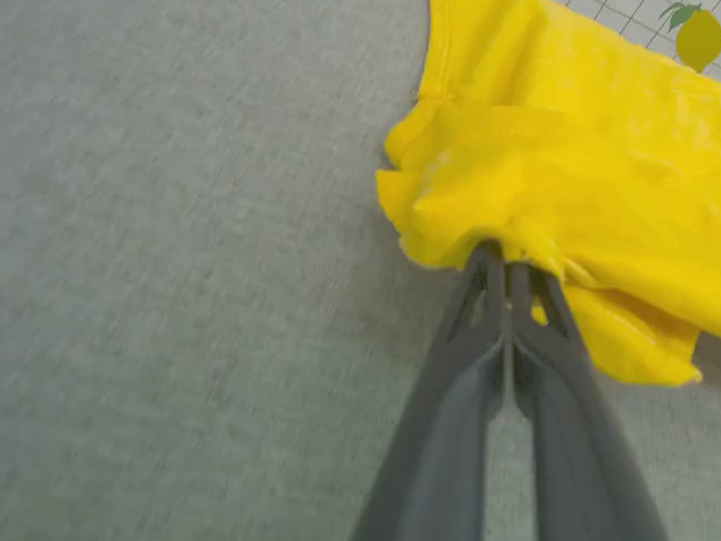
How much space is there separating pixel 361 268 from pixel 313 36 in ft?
0.37

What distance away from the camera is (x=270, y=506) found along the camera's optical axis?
14.0 centimetres

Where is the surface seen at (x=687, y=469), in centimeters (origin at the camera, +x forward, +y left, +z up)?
(15.9, -10.3, -6.5)

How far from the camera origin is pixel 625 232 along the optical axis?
0.15m

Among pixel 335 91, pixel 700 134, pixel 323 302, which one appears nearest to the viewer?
pixel 323 302

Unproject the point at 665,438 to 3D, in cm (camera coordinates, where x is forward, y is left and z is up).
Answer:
(16.3, -9.7, -5.6)

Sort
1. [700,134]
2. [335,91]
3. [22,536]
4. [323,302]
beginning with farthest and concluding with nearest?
[700,134] > [335,91] > [323,302] > [22,536]

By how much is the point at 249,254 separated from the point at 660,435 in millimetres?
141

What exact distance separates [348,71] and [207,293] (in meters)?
0.11

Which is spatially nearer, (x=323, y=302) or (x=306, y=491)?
(x=306, y=491)

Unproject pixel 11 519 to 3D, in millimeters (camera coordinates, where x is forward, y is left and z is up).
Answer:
(132, 71, -51)

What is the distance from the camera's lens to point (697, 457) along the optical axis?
0.16 m

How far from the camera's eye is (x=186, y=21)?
0.22 m

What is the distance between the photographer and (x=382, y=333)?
6.53 inches

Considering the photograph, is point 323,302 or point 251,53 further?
point 251,53

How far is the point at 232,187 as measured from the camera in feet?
0.60

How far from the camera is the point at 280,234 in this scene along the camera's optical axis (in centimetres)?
17.6

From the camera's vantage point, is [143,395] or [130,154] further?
[130,154]

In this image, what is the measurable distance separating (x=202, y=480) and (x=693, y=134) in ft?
0.81

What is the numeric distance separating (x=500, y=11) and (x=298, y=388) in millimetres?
208

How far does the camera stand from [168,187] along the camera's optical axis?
0.18 metres

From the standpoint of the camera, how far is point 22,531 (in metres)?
0.13

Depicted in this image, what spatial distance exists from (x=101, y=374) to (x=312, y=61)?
136 mm
